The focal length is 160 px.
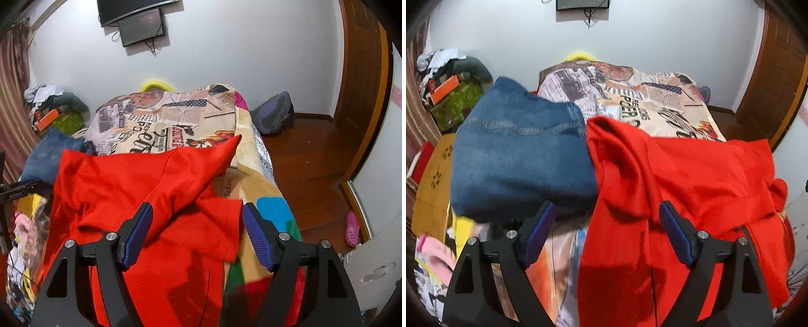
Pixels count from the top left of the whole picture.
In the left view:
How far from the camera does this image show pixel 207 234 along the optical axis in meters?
0.199

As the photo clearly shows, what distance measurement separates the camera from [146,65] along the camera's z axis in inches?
43.99

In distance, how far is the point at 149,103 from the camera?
2.253ft

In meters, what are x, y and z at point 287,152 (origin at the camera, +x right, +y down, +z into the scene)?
(0.737, -0.114, 1.095)

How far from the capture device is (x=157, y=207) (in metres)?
0.211

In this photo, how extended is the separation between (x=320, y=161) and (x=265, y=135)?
55.6cm

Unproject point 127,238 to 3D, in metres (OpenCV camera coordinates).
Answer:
(-0.037, 0.039, 0.072)

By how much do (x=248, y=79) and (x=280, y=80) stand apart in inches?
13.60

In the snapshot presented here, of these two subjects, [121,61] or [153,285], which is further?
[121,61]

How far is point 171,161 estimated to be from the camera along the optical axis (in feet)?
0.949

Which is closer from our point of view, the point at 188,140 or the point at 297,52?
the point at 188,140

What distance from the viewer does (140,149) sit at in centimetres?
40.3

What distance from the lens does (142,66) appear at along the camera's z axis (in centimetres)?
112.2

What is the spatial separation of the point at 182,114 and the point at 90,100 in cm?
136.7

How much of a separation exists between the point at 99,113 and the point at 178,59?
2.881ft

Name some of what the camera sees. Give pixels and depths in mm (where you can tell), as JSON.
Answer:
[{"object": "backpack", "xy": [274, 116], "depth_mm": 1140}, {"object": "newspaper-print blanket", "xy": [163, 121], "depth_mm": 613}, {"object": "pink shoe", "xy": [353, 229]}]

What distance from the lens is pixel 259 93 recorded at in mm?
1306

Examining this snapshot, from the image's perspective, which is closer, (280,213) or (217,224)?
(217,224)
